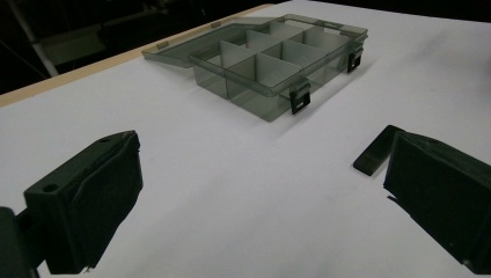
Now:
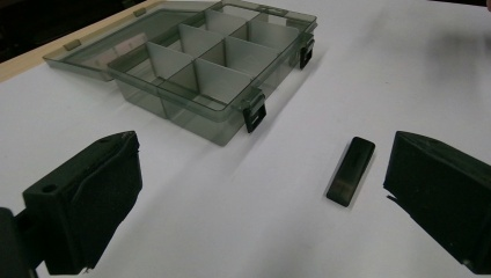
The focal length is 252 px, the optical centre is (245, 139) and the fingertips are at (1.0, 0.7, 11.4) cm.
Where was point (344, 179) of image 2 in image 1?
[372, 155]
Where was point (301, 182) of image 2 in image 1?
[333, 154]
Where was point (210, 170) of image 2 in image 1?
[256, 137]
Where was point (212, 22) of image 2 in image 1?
[274, 30]
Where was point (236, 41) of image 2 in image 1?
[292, 43]
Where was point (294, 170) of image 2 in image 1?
[328, 145]
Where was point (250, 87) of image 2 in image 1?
[299, 75]
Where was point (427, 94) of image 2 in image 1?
[474, 102]
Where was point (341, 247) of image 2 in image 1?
[359, 203]
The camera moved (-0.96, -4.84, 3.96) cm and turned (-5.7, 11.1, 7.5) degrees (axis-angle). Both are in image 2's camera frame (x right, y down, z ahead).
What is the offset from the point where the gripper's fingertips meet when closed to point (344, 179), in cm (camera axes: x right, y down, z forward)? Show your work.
In image 1: (372, 155)
Lens distortion: small
With the camera's turn undone = (372, 155) rotated by (5.7, -11.1, -7.5) degrees = (315, 117)
Shift in y = 117 - 179 = -62 px
Pixels from centre = 117 - 139 = -22 px
Depth = (focal length · move down - pixels from centre · move ahead) / shift = (252 · (-4.84) - (-22) · 3.96) / (-62) = (-1219.68 - (-87.12)) / (-62) = -1132.56 / (-62) = 18.3 cm
Right of the camera = (x - centre x) · depth / focal length = (344 - 245) · 18.3 / 252 = 7.2 cm
Down from the camera = (y - centre y) · depth / focal length = (179 - 139) · 18.3 / 252 = 2.9 cm
Offset = (right, down, depth) - fingertips = (7.2, 2.9, 18.3) - (1.0, 0.7, 11.4) = (6.2, 2.2, 6.9) cm
Would closing now pinch that exact spot? no
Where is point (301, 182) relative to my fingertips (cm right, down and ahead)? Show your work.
In image 1: (333, 154)
Lens distortion: small
With the camera's turn undone = (333, 154) rotated by (5.7, -11.1, -7.5) degrees = (281, 121)
Shift in y = 121 - 182 = -61 px
Pixels from centre = 121 - 139 = -18 px
Depth = (focal length · move down - pixels from centre · move ahead) / shift = (252 · (-4.84) - (-18) · 3.96) / (-61) = (-1219.68 - (-71.28)) / (-61) = -1148.4 / (-61) = 18.8 cm
Right of the camera = (x - centre x) · depth / focal length = (301 - 245) · 18.8 / 252 = 4.2 cm
Down from the camera = (y - centre y) · depth / focal length = (182 - 139) · 18.8 / 252 = 3.2 cm
Offset = (right, down, depth) - fingertips = (4.2, 3.2, 18.8) - (1.0, 0.7, 11.4) = (3.2, 2.5, 7.4) cm
Would closing now pinch that exact spot? no
